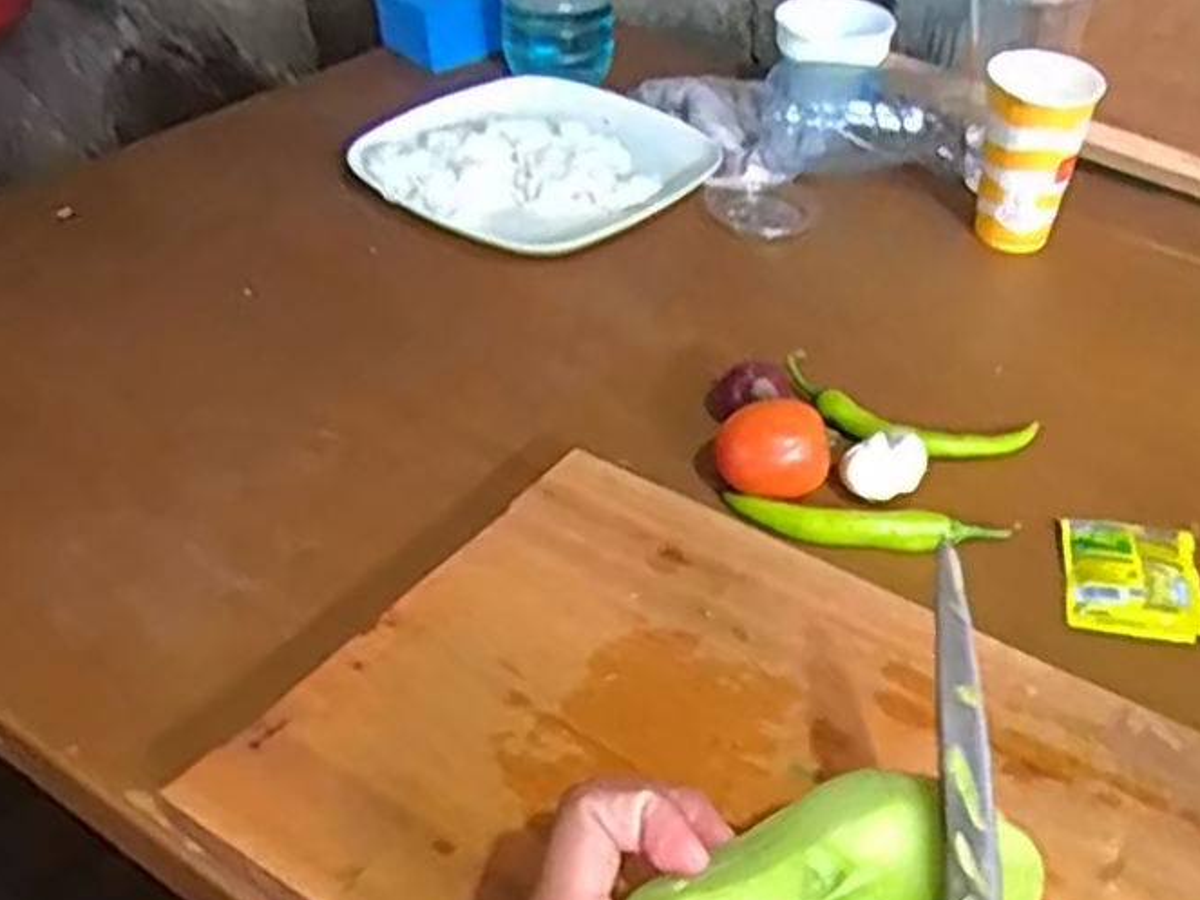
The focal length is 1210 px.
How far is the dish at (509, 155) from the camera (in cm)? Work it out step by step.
Edge pixels: (376, 126), (679, 201)
Real size ≈ 22.8 cm
Size in the image = √((679 - 376)² + (201 - 126)²) = 312 px
Distance = focal length × real size / size in the image = 1210 × 22.8 / 312 = 88.4 cm
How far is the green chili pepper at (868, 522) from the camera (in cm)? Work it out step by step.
Edge pixels: (727, 506), (1013, 533)
Real size ≈ 14.2 cm
Size in the image = √((1013 - 727)² + (533 - 506)²) = 287 px
Distance = focal length × real size / size in the image = 1210 × 14.2 / 287 = 59.9 cm
